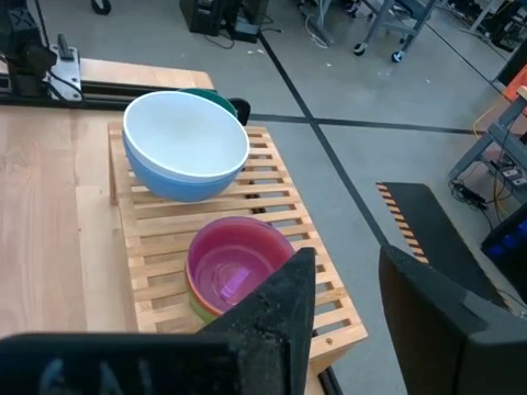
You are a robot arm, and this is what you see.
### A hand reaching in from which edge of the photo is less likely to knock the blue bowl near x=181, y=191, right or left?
right

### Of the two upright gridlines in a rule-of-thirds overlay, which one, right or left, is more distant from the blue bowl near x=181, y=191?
right

